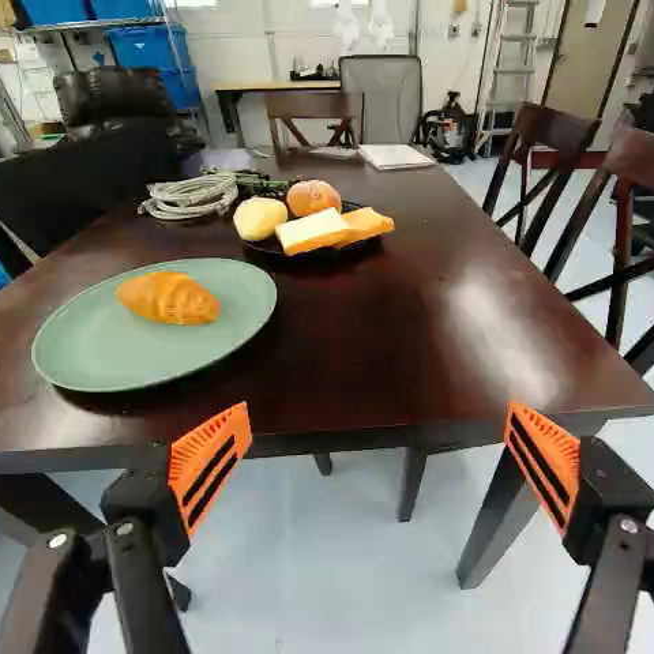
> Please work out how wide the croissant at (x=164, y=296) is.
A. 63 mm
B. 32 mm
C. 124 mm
A. 63 mm
